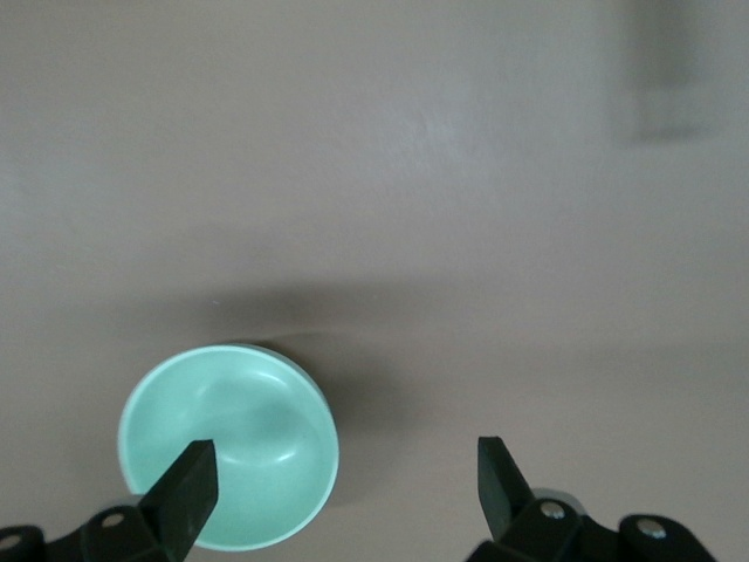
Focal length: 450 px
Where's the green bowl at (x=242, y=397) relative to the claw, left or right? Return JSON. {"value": "left"}
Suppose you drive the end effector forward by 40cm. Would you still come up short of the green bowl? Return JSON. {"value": false}
